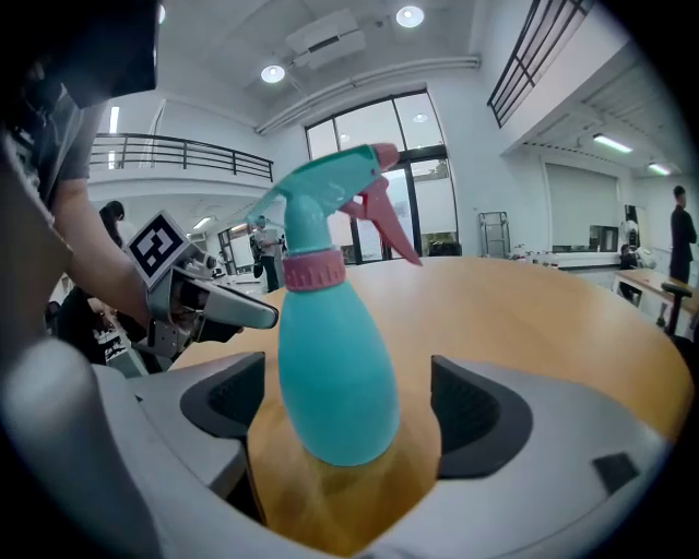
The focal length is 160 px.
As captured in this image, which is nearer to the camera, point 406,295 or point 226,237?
point 406,295

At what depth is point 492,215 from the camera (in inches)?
99.13

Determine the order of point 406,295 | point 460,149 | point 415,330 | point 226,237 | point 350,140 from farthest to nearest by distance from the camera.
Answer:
point 226,237, point 350,140, point 460,149, point 406,295, point 415,330

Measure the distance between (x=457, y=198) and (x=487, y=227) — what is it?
864 mm

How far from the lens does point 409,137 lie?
289.1 centimetres

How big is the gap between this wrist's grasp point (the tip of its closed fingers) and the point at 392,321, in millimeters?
198

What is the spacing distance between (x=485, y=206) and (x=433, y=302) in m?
3.809

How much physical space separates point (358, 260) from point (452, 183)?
2838 millimetres

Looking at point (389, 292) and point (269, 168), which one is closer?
point (389, 292)

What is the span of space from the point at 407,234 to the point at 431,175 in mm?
1443

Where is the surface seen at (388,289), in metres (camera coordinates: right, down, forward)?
(0.115, 0.032, 0.425)

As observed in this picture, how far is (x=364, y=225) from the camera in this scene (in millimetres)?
3913

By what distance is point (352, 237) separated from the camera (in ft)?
13.473

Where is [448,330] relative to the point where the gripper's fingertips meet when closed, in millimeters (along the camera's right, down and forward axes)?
(163, 26, 111)

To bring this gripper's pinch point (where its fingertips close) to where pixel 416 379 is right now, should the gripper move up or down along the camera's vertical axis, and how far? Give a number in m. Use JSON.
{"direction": "down", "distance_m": 0.061}

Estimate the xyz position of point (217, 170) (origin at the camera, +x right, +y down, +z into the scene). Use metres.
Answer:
(-2.758, -2.332, 2.683)

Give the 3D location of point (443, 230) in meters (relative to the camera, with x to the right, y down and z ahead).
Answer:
(2.229, -1.052, 3.301)

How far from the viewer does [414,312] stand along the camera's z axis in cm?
28.9

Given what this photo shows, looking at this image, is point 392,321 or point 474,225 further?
point 474,225

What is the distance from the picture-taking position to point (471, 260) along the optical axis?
1.725 feet

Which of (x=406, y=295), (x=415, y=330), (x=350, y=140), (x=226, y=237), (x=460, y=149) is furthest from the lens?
(x=226, y=237)

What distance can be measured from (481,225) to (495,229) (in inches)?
11.99

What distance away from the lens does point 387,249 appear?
152.06 inches

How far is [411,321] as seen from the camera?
266 millimetres

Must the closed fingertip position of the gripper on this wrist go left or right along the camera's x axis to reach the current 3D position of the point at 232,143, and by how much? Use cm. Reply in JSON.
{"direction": "left", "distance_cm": 272.0}

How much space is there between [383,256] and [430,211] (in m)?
1.504

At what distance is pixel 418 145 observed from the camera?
2.884 m
